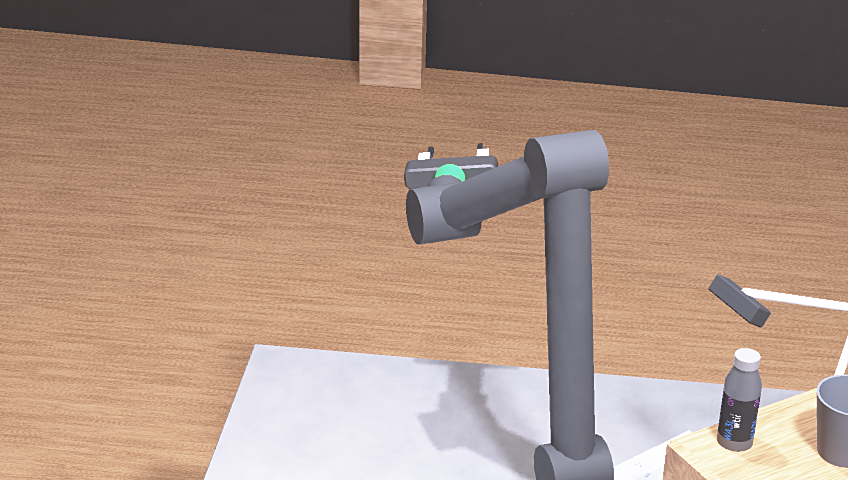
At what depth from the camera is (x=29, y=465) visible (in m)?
3.443

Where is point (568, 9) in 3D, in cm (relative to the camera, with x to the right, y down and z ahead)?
(46.6, -74.3, 511.9)

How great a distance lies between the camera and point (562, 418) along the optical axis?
2174 millimetres

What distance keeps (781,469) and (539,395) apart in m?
0.683

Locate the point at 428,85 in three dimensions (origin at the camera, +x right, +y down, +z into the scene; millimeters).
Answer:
(15, -505, 5190)

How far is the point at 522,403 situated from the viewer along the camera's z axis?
252.1cm

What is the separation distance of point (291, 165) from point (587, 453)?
2616 millimetres

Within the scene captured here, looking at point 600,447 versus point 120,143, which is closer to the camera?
point 600,447

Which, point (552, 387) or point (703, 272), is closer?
point (552, 387)

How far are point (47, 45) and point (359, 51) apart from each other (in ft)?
3.501

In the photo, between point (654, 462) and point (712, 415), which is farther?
point (712, 415)

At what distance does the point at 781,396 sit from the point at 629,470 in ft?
1.241

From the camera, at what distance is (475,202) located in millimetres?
2184

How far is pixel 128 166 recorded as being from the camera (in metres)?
4.653

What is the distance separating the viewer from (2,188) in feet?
14.831

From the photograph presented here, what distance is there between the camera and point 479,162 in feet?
7.881

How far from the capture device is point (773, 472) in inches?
74.73
